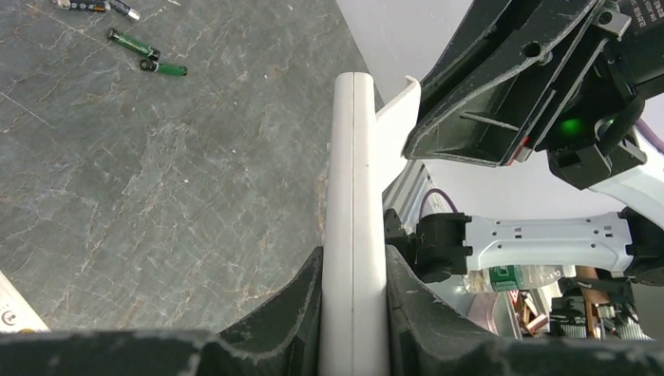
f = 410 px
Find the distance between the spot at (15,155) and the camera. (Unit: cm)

29.3

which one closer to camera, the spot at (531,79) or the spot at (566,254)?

spot at (531,79)

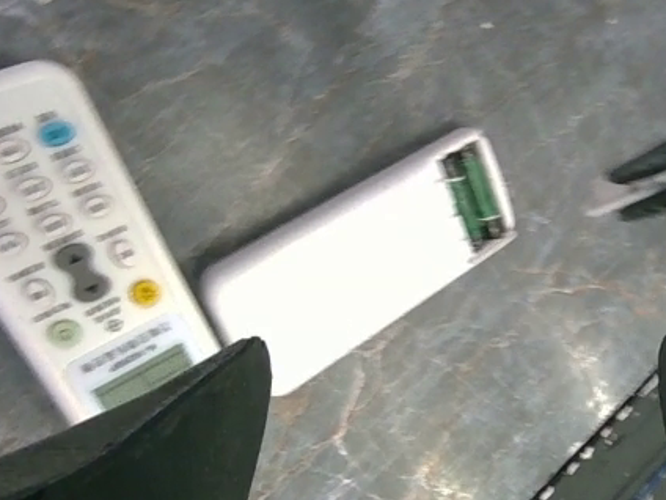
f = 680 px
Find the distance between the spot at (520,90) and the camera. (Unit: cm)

30.3

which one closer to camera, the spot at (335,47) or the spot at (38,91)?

spot at (38,91)

